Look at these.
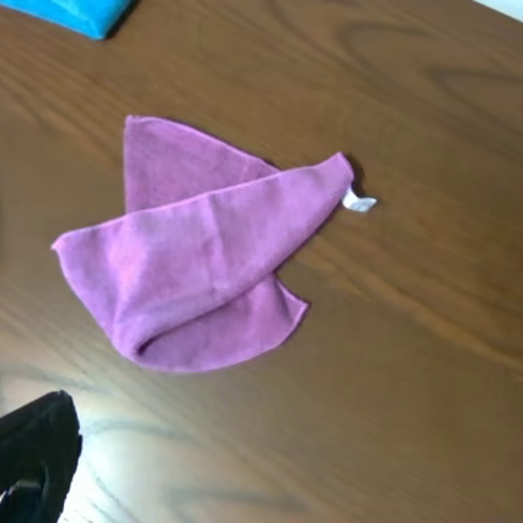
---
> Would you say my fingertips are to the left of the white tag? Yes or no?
yes
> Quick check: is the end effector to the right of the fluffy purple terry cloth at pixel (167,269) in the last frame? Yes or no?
yes
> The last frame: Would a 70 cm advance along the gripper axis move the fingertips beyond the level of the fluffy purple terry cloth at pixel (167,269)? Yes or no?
yes
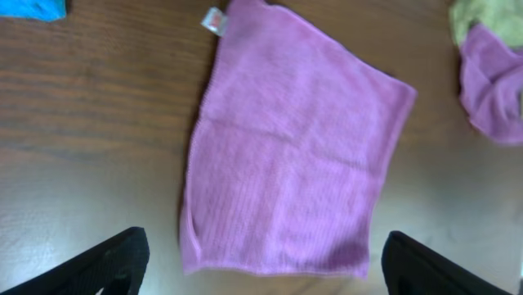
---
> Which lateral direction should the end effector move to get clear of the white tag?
right
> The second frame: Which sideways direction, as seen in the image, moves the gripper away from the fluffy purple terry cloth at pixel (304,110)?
left
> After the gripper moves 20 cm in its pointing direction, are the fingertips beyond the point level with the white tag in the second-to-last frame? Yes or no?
no
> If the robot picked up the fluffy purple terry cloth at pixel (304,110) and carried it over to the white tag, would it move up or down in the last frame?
up
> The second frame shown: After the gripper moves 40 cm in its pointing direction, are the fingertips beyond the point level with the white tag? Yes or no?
yes
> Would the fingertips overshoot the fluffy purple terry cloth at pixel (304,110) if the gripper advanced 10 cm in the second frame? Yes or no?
no
